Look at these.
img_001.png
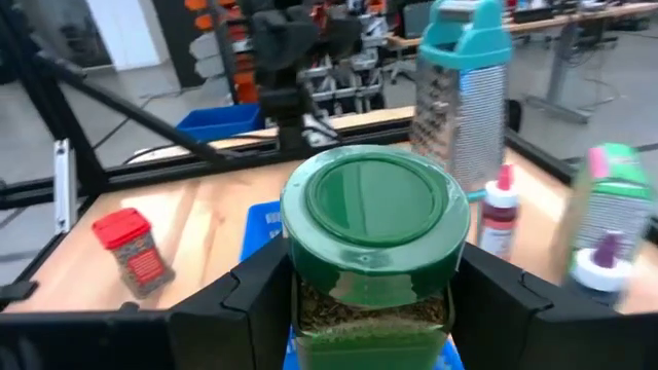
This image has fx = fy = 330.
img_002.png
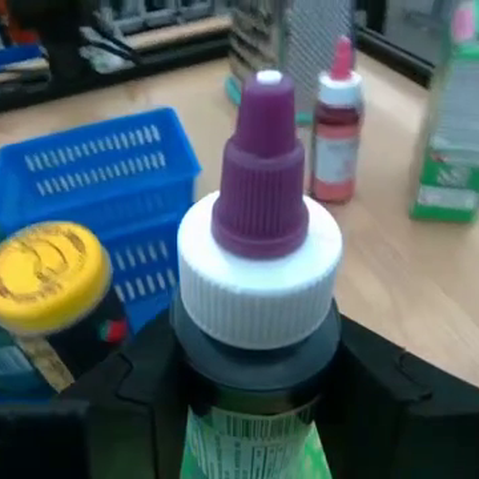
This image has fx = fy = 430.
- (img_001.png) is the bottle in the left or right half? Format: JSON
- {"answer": "right"}
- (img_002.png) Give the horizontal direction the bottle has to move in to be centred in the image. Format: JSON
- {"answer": "left"}
